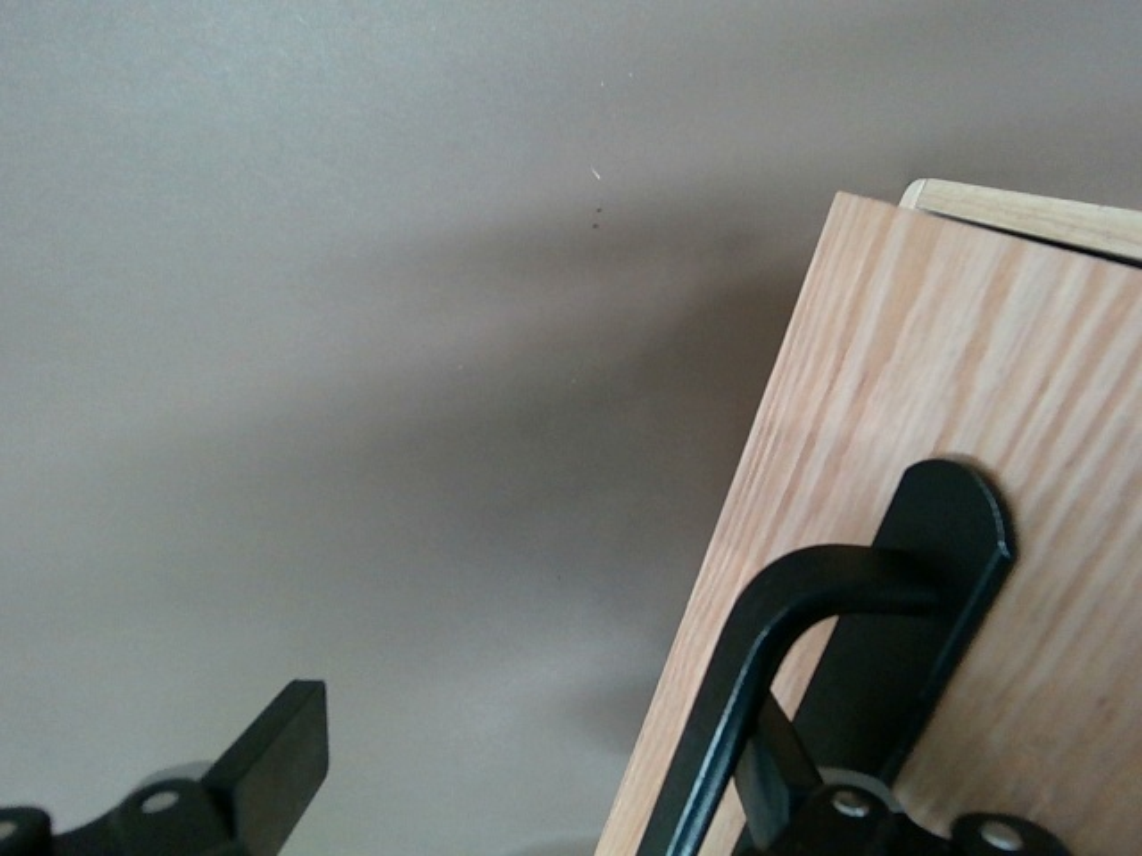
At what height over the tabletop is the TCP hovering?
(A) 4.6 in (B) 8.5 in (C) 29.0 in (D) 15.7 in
B
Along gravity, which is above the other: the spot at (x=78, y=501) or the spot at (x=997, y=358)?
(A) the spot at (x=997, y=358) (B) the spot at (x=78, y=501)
A
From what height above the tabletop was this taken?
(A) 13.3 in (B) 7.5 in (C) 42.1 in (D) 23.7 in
A
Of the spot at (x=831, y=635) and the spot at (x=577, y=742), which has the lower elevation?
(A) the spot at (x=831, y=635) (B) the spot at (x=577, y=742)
B
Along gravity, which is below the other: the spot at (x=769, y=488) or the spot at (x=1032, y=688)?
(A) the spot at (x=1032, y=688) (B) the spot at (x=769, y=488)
B
